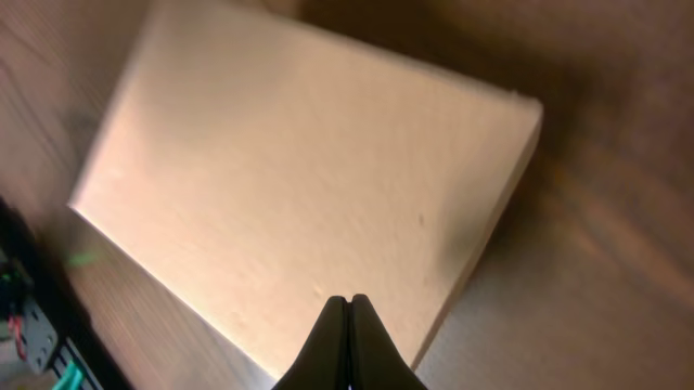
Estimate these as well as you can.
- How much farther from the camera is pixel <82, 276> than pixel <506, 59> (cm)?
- approximately 18.0 centimetres
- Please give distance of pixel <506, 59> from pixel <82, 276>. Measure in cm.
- approximately 46.2 centimetres
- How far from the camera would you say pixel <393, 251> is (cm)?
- approximately 13.6 centimetres
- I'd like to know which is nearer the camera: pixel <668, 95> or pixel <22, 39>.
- pixel <668, 95>
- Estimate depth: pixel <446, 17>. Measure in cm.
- approximately 22.1 centimetres
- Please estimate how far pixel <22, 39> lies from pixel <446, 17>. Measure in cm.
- approximately 49.1 centimetres
